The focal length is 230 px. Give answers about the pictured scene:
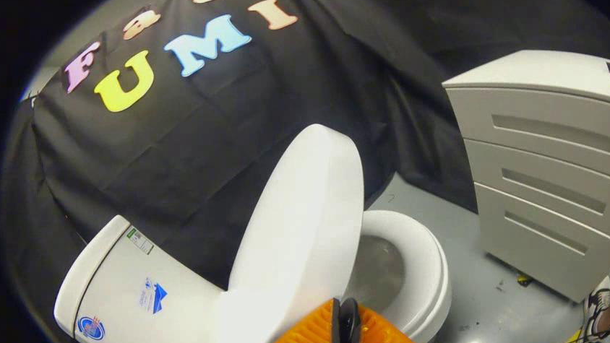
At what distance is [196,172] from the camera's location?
102.8 centimetres

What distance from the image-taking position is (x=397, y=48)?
82.5 centimetres

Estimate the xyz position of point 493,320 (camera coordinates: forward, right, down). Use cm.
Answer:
(37.2, 54.9, 50.3)

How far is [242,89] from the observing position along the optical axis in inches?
40.58

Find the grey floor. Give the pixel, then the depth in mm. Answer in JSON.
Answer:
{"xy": [493, 298], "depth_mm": 437}

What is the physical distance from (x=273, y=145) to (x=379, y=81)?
0.656 metres

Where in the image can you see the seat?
(418,270)

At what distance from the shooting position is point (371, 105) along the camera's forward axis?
118.9 centimetres

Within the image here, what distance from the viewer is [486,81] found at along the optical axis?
25.0 centimetres

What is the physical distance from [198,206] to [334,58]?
111.0 centimetres

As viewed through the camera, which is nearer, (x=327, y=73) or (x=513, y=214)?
(x=513, y=214)

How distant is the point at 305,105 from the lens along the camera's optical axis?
114.3cm

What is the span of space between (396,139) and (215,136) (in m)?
0.939

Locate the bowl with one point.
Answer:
[378,273]

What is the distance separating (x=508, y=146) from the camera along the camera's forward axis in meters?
0.286

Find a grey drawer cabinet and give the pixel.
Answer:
[551, 168]

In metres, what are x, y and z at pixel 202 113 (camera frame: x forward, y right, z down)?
(0.990, -0.490, -0.325)

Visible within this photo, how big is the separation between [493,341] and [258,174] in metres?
1.241

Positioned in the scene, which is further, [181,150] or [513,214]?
[181,150]

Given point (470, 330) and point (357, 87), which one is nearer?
point (470, 330)

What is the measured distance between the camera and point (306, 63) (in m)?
1.094
